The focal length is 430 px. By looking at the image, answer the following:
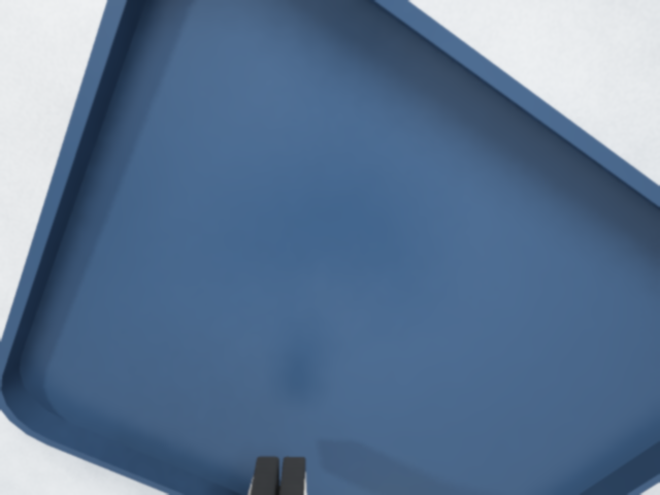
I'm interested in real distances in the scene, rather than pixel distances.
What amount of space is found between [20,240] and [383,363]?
4.15 inches

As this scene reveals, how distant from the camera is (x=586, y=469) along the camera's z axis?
0.139m

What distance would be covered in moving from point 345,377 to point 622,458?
0.093 m

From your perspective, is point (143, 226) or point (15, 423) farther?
point (15, 423)

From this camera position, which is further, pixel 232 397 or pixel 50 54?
pixel 232 397

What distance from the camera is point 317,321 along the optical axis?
4.64 inches

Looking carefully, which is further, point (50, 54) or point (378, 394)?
point (378, 394)

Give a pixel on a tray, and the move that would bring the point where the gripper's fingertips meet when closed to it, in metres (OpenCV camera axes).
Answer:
(334, 265), offset (0.015, -0.061, -0.013)

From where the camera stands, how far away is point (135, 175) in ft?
0.333

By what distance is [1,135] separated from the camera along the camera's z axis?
102 millimetres

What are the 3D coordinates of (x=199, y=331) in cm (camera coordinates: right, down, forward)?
(-3.7, 2.4, 12.2)

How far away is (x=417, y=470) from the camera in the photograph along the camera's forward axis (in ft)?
0.472

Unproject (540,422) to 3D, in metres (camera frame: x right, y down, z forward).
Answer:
(0.065, 0.054, 0.131)

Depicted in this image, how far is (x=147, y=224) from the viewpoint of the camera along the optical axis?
107 millimetres

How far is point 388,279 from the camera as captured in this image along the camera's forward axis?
11.1cm

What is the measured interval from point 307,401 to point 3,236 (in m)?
0.097

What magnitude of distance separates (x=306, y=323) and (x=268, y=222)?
32 millimetres

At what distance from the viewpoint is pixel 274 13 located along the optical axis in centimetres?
8.5
